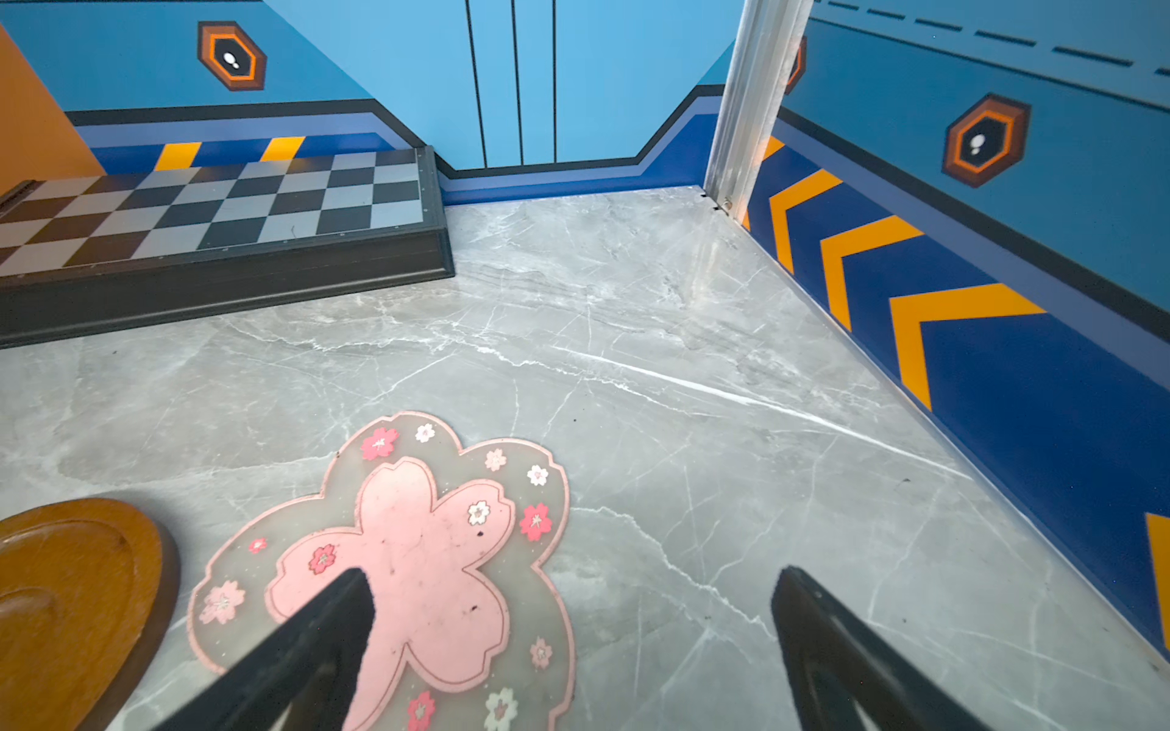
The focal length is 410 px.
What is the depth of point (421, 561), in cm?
17.5
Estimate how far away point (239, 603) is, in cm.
16.2
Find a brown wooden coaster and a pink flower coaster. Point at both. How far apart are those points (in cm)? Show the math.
Brown wooden coaster: at (87, 557), depth ≈ 16.6 cm
Pink flower coaster: at (445, 519), depth ≈ 18.8 cm
Gap across the image ≈ 13.9 cm
Depth gap = 18.8 − 16.6 = 2.2 cm
Total distance = √(gap across the image² + depth gap²) = √(13.9² + 2.2²) = 14.1 cm
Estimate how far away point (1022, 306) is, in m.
0.238
